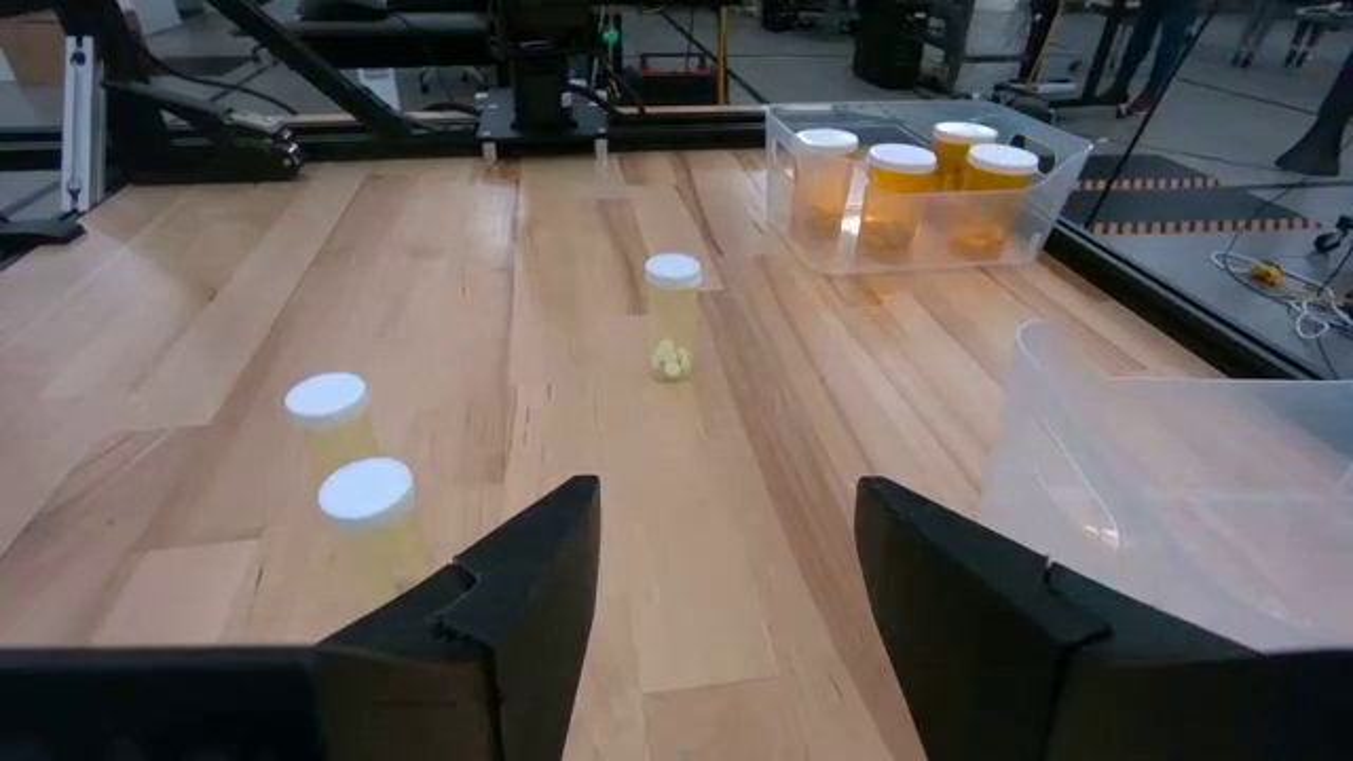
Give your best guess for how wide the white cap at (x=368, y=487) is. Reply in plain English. The breadth of the white cap at (x=368, y=487) is about 0.027 meters.
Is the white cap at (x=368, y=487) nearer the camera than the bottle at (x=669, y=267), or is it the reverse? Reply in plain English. From the camera's viewpoint, the closer of the white cap at (x=368, y=487) and the bottle at (x=669, y=267) is the white cap.
